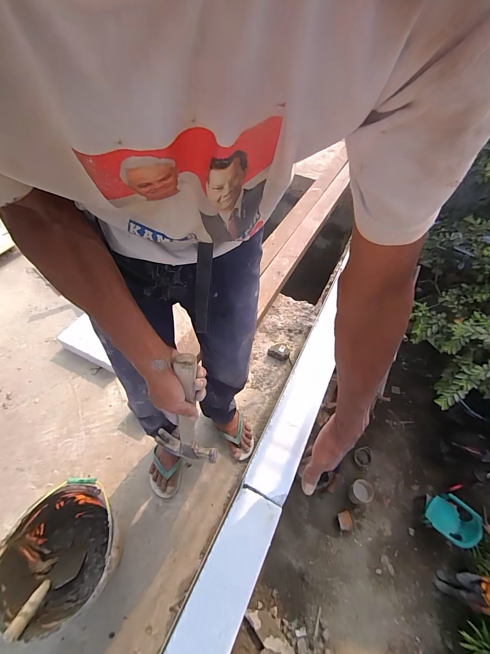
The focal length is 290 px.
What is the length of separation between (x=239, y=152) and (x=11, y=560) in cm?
108.1

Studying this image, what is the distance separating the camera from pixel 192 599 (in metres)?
0.389

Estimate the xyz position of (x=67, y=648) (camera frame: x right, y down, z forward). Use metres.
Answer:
(-0.479, 0.867, 0.791)

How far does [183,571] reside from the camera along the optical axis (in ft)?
2.931

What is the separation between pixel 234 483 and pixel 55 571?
1.856 feet

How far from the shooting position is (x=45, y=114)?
187 mm

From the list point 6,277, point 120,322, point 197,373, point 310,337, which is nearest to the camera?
point 120,322

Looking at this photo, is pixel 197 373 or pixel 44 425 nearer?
pixel 197 373

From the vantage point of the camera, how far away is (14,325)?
4.721 ft

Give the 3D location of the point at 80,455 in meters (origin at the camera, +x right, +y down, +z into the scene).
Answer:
(-0.613, 0.478, 1.092)

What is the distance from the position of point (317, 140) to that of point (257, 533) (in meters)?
0.507

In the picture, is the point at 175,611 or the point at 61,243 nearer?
the point at 61,243

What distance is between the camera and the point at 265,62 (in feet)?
0.556

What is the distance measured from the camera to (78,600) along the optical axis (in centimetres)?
79.1

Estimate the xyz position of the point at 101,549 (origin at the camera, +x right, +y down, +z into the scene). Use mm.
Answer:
(-430, 666, 877)

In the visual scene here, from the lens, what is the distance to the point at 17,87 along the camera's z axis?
16.8 centimetres

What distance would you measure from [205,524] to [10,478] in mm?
731

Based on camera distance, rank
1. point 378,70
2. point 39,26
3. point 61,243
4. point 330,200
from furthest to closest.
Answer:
point 330,200, point 61,243, point 378,70, point 39,26

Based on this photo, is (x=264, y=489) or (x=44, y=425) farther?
(x=44, y=425)

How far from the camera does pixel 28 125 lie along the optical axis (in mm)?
188

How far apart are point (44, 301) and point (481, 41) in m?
1.808

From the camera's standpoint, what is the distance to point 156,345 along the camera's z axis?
0.447m

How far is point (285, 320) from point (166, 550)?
1.057 m
